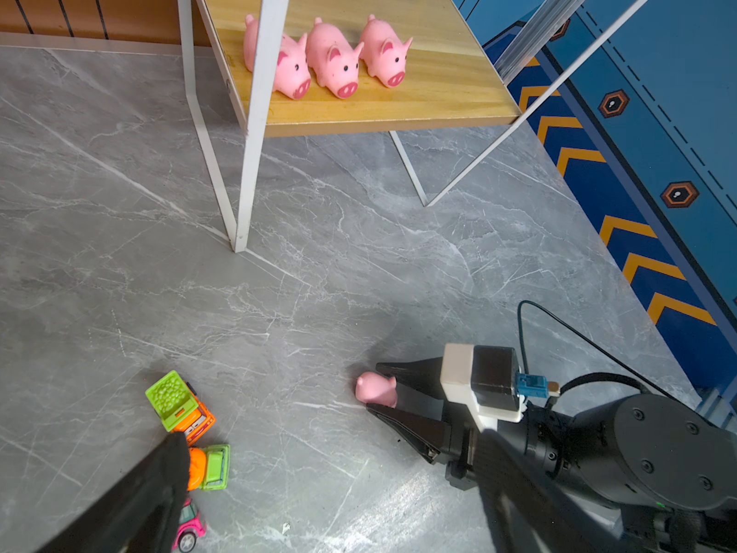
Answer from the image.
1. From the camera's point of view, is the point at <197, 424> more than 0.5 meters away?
no
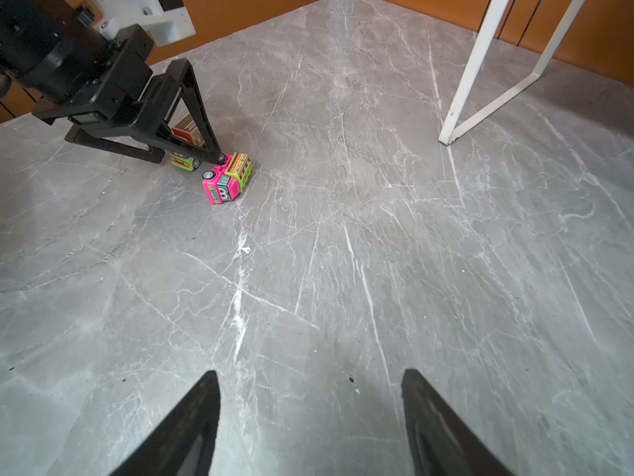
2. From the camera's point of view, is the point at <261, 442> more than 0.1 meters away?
yes
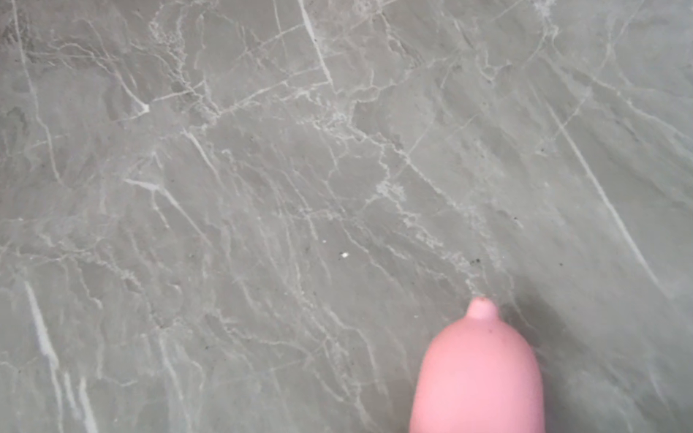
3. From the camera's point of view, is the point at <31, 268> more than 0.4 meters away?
no
